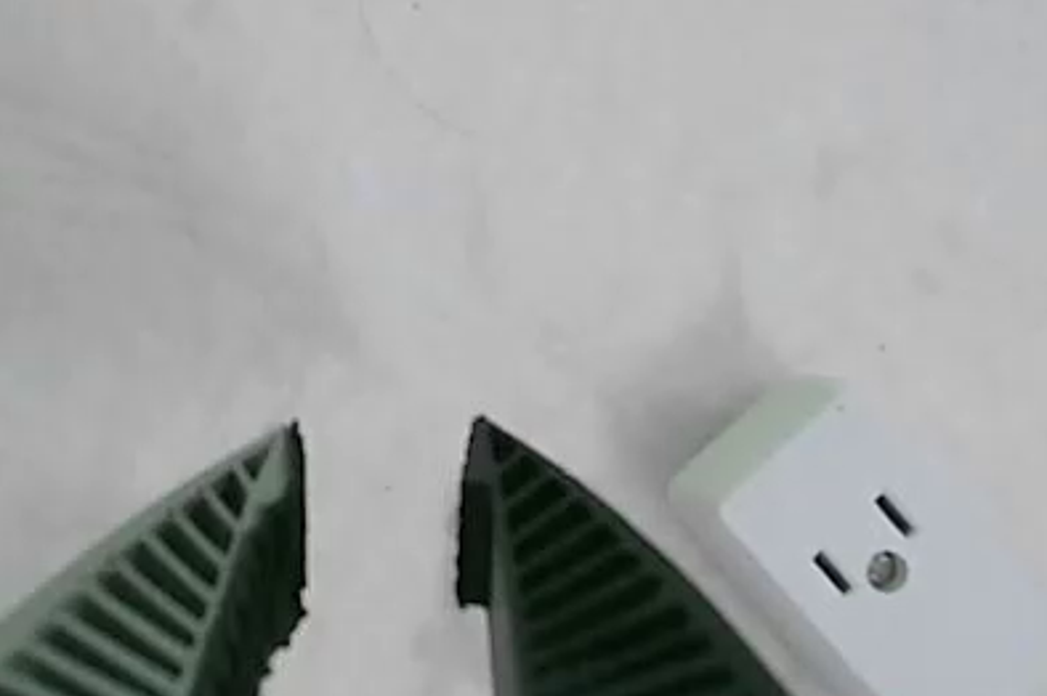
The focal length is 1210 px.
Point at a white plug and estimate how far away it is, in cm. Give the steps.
Position in the image: (872, 559)
Endpoints: (809, 647), (961, 495)
Span in pixels = sqrt((961 - 809)^2 + (647 - 495)^2) = 215 px
True span ≈ 2.8 cm
Distance from the camera = focal length * true span / span in pixels = 1210 * 2.8 / 215 = 15.8 cm
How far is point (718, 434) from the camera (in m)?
0.173
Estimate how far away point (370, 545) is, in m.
0.169
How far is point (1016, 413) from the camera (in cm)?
17.3
